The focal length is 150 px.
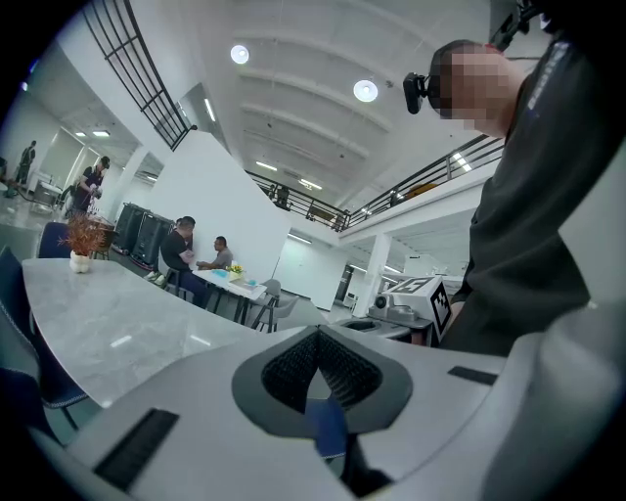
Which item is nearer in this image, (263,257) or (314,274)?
(263,257)

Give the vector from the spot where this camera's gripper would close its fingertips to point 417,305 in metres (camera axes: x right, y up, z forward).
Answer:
(0.128, -0.019, 0.058)

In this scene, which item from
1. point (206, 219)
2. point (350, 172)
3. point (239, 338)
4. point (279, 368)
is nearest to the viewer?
point (279, 368)

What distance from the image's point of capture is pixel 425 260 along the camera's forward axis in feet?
5.630

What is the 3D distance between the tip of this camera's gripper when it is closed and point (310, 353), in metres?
0.028

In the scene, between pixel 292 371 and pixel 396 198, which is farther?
pixel 396 198

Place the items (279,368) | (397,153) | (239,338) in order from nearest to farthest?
(279,368)
(239,338)
(397,153)

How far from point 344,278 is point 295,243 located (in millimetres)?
2326

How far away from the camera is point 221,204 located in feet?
9.165

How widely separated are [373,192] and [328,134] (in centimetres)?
251.0

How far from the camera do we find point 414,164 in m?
3.279

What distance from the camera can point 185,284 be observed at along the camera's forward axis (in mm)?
1310

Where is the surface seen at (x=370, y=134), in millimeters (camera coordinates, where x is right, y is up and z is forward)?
(1618, 3459, 3514)

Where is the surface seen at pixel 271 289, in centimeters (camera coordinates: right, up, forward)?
(-71.2, -60.8, 231.6)

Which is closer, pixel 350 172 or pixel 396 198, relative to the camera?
pixel 396 198

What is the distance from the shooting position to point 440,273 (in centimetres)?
171.6

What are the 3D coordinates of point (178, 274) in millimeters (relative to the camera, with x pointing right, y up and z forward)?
(-1484, -245, 1258)

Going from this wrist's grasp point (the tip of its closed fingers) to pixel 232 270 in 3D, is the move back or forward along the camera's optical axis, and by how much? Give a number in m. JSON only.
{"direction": "forward", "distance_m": 1.479}

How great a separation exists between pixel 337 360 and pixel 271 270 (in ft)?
10.377

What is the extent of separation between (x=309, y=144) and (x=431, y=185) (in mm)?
4111

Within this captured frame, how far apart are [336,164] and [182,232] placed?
5154 mm

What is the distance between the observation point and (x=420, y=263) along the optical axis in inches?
70.67

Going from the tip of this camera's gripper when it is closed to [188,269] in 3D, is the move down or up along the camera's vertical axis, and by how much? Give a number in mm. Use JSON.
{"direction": "down", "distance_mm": 148}

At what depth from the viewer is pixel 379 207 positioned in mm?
3644

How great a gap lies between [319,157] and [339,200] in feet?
6.364

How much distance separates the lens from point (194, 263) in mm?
2554

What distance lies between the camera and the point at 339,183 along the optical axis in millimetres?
5642
